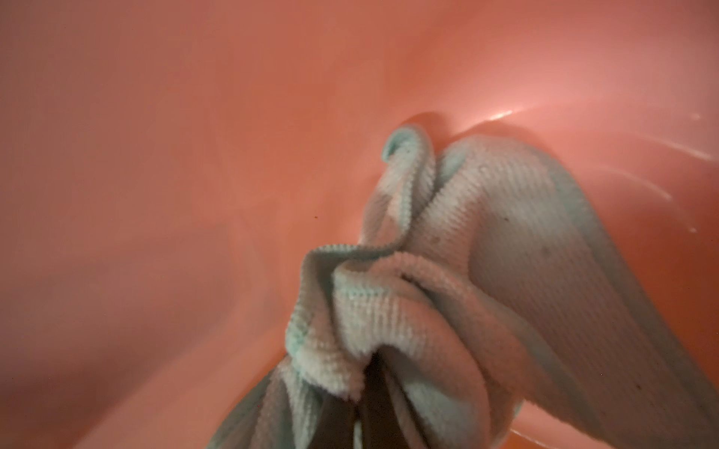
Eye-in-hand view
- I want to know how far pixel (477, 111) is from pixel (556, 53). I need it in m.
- Approximately 0.024 m
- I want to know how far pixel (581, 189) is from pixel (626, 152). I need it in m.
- Approximately 0.014 m
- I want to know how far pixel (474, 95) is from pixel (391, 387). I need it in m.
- Approximately 0.093 m
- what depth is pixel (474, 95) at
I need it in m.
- Approximately 0.086 m
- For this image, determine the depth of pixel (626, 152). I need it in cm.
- Approximately 7.6 cm
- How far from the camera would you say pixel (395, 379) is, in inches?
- Approximately 3.1 in
